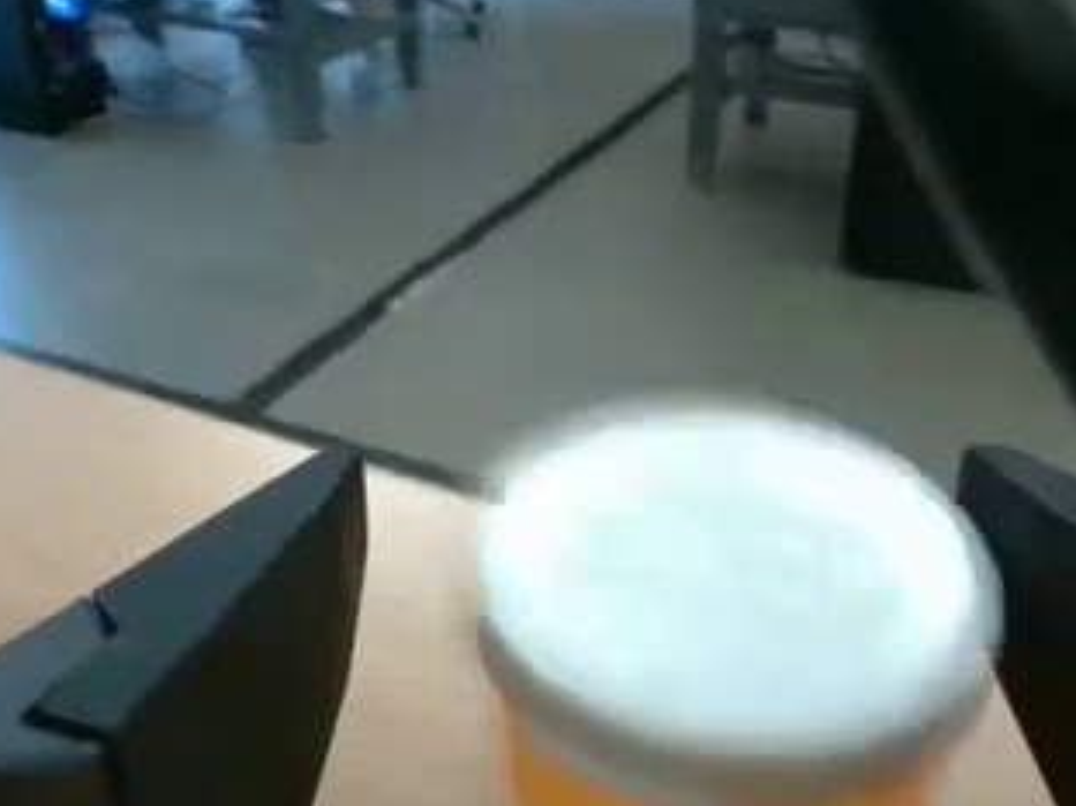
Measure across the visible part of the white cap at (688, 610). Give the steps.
Real span ≈ 4.2 cm
Edge pixels: (482, 610), (998, 610)
Span in pixels = 998 - 482 = 516 px
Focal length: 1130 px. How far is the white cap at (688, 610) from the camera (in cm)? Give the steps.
Distance = focal length × real span / span in pixels = 1130 × 4.2 / 516 = 9.2 cm
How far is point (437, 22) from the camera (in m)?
4.300
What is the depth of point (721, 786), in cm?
8.4
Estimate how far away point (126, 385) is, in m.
2.081
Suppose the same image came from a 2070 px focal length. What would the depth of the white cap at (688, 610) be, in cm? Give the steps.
Distance = focal length × real span / span in pixels = 2070 × 4.2 / 516 = 16.8 cm
